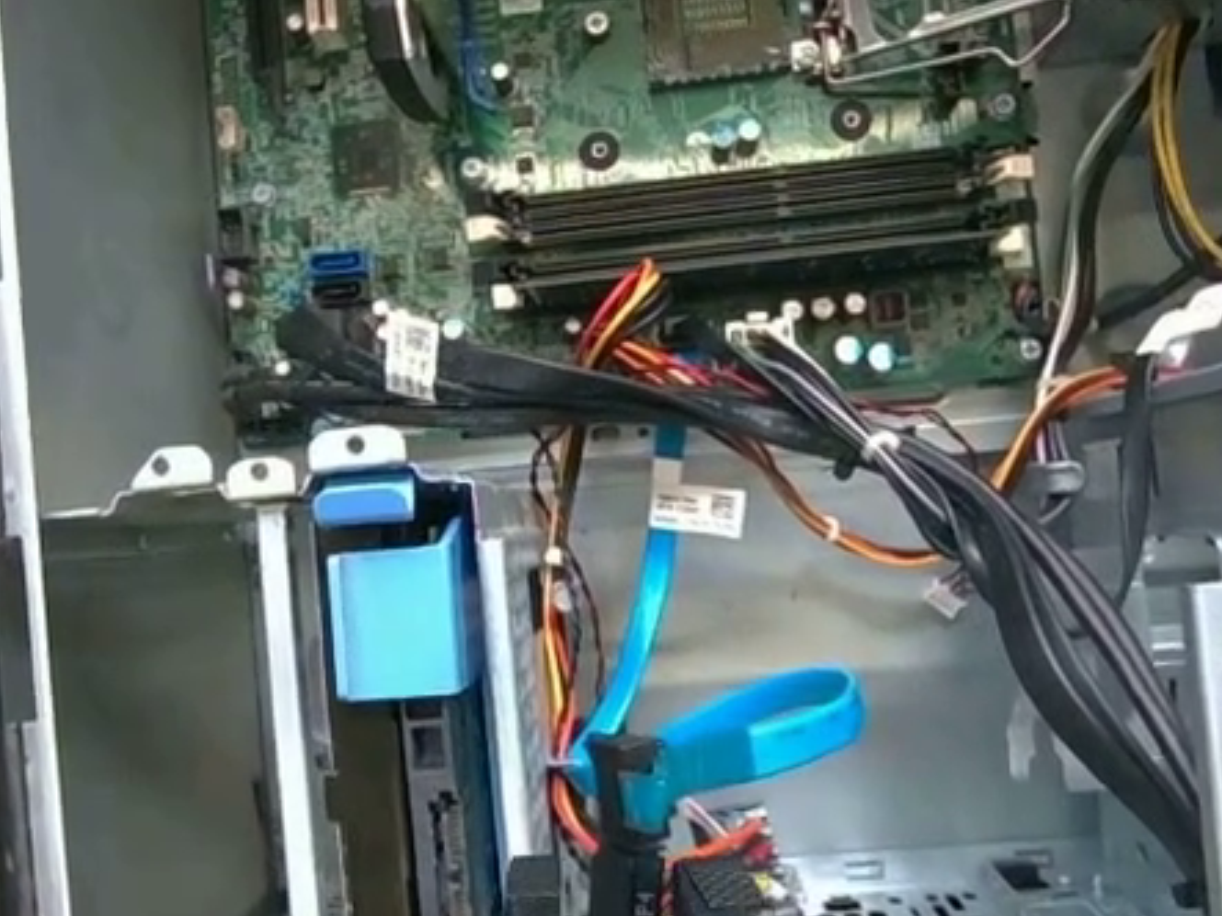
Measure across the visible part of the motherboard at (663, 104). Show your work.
Physical span: about 24.5 cm
Edge pixels: (213, 104), (1027, 104)
Apparent span = 1027 - 213 = 814 px
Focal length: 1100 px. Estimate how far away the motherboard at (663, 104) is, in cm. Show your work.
Distance = focal length * physical span / apparent span = 1100 * 24.5 / 814 = 33.1 cm
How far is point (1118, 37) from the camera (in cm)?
30.8
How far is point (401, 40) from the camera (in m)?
0.27
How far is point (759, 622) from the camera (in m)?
0.34
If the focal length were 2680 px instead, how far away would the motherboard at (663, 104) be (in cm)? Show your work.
Distance = focal length * physical span / apparent span = 2680 * 24.5 / 814 = 80.7 cm
